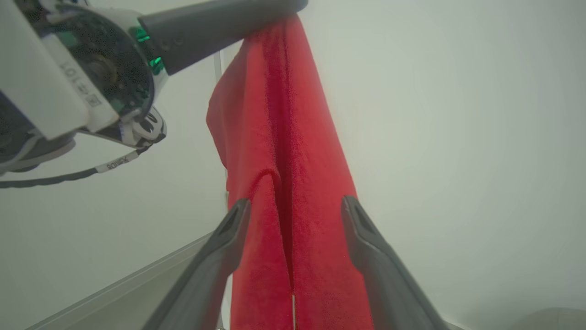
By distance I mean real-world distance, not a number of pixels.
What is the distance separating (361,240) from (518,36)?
0.57 m

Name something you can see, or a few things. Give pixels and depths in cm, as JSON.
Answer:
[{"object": "red garment", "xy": [283, 151], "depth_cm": 13.5}]

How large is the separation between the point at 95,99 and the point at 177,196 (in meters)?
0.80

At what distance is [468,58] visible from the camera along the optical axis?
438 millimetres

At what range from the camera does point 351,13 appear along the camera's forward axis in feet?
1.80

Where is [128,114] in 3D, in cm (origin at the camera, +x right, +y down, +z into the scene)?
(-8.9, -3.7, 12.1)

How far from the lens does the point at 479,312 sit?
56.1cm

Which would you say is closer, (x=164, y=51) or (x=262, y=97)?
(x=164, y=51)

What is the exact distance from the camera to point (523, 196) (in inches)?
17.47

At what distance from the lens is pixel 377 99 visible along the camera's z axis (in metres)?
0.57

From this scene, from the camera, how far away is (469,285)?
1.834ft

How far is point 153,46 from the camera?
0.348ft

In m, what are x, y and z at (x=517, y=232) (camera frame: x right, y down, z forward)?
(0.497, 0.111, 0.467)

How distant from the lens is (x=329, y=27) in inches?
23.28

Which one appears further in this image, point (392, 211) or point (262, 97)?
point (392, 211)

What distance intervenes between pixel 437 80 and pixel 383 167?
23.3 cm

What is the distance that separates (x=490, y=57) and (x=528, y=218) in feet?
1.12
